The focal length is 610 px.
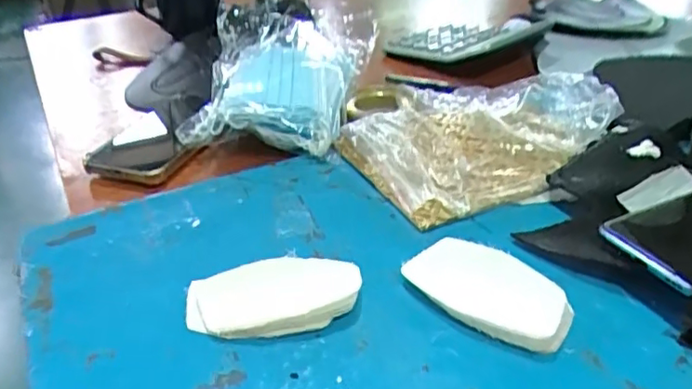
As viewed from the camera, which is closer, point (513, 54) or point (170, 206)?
point (170, 206)

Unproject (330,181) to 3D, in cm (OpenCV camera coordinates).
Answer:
(-1.3, -1.1, 51.3)

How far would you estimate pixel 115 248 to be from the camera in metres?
0.44

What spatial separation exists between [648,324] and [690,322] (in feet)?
0.07

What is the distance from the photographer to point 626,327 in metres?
0.34

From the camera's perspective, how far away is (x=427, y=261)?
1.275ft

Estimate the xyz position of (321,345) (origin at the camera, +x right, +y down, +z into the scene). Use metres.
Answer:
(-0.014, 0.085, 0.343)

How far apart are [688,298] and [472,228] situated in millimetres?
147

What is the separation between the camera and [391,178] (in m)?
0.49

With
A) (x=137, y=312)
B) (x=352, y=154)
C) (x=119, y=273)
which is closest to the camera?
(x=137, y=312)

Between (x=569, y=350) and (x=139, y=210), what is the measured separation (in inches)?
12.67

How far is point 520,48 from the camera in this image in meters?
0.73

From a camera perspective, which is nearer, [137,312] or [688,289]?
[688,289]

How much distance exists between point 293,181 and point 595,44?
0.50m

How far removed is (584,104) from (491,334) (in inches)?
10.22

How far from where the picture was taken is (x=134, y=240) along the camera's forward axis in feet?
1.47

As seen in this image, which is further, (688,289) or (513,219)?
(513,219)

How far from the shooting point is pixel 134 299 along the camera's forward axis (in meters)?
0.39

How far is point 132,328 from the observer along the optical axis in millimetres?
357

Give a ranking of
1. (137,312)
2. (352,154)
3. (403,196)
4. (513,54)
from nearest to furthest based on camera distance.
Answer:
(137,312) < (403,196) < (352,154) < (513,54)

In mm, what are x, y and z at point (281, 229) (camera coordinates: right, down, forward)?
(-48, 26, 450)

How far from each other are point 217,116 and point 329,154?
11.0 cm

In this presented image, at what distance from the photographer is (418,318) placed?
35.3 cm
